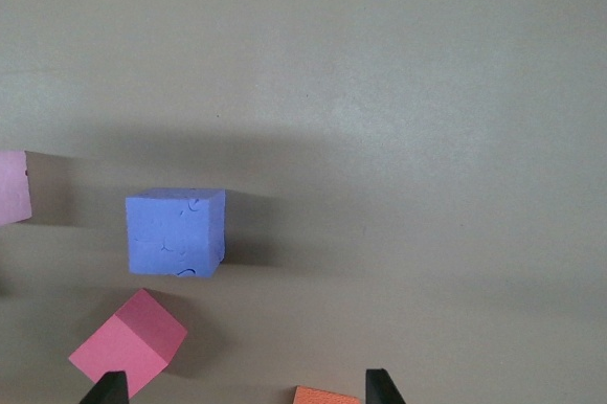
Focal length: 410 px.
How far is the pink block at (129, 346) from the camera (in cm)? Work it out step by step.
Real span: about 5.8 cm
Edges: (105, 322), (157, 374)
Span in the image = sqrt((157 - 105)^2 + (374 - 322)^2) = 74 px
Depth = focal length * real span / span in the image = 410 * 5.8 / 74 = 32.1 cm
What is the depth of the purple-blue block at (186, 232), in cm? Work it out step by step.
Real span: about 7.6 cm
Edges: (128, 232), (224, 232)
Span in the image = 224 - 128 = 96 px
Depth = focal length * real span / span in the image = 410 * 7.6 / 96 = 32.5 cm
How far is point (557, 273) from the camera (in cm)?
34.5
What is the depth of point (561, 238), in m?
0.338
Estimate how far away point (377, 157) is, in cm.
33.3
